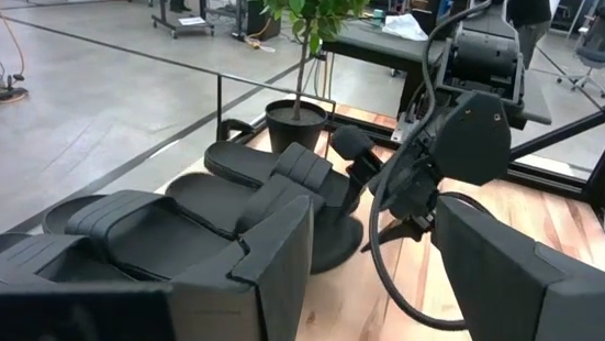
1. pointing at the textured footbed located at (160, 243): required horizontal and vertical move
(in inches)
Left 8.9 inches; down 7.5 inches
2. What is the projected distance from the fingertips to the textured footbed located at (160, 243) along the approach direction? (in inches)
10.1 inches
